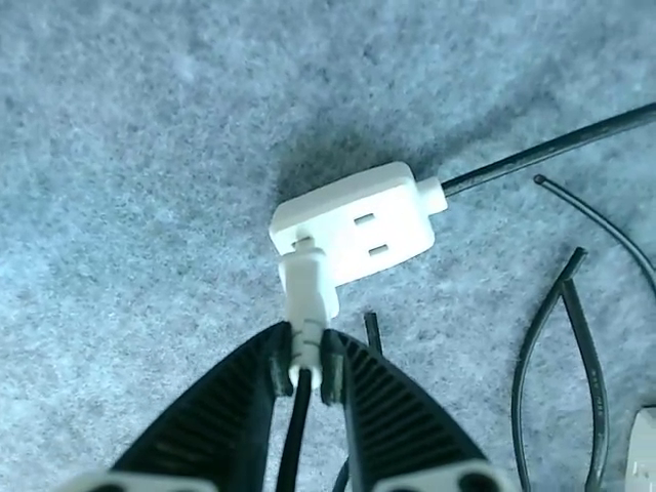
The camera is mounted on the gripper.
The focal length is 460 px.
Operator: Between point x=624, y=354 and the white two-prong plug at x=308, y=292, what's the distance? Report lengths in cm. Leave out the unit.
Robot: 14
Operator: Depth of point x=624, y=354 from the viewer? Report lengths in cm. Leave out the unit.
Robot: 18
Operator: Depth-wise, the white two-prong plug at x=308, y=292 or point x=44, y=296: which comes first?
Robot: white two-prong plug at x=308, y=292
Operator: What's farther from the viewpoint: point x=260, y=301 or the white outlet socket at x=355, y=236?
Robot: point x=260, y=301
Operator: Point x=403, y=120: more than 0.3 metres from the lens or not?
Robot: no
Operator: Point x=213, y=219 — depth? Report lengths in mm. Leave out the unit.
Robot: 160
